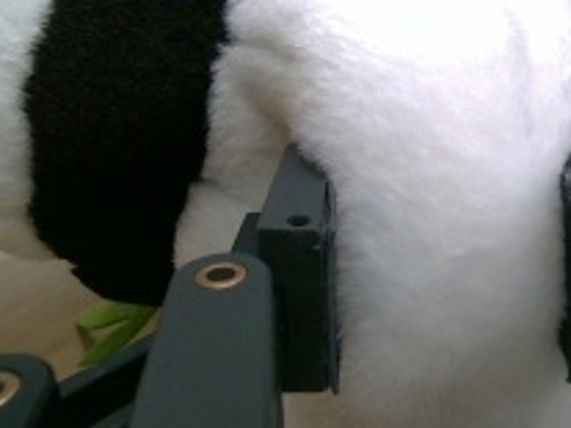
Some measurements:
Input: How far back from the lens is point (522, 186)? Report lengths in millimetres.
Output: 82 mm.
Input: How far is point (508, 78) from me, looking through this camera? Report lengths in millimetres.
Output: 80 mm.
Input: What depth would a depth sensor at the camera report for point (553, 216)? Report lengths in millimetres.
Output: 84 mm.
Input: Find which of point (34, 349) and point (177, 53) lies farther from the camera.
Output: Point (34, 349).
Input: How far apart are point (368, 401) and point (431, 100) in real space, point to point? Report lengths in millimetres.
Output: 46 mm.
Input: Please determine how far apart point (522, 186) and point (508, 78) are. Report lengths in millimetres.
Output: 15 mm.
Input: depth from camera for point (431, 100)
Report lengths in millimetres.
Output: 79 mm.
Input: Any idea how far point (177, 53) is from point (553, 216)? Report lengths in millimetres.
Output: 63 mm.
